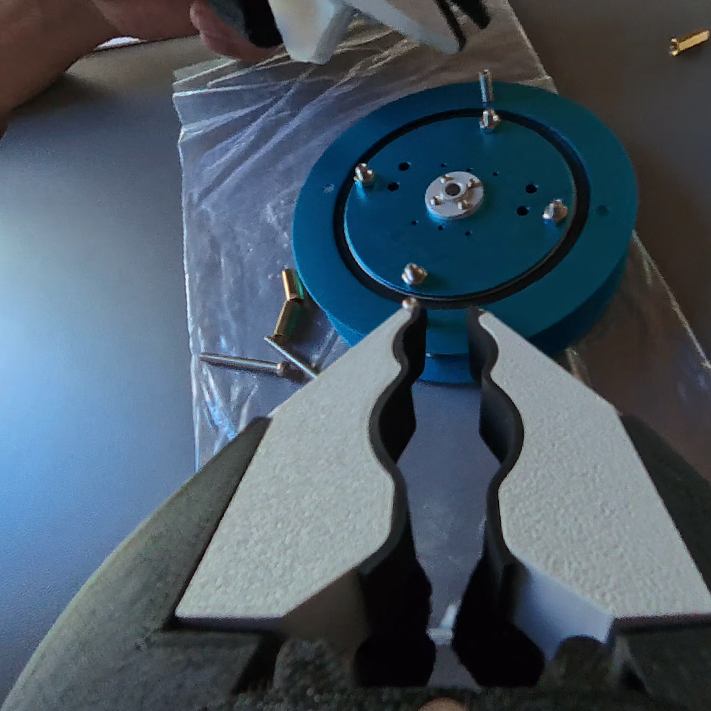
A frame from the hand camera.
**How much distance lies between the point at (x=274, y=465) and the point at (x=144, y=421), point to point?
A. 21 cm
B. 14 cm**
B

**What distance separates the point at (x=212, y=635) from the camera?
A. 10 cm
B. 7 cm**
B

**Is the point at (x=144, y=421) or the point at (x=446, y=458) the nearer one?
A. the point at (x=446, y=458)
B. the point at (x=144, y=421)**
A

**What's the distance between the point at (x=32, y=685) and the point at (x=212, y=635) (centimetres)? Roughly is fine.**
2 cm.

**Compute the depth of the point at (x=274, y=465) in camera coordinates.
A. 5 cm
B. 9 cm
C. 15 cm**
B

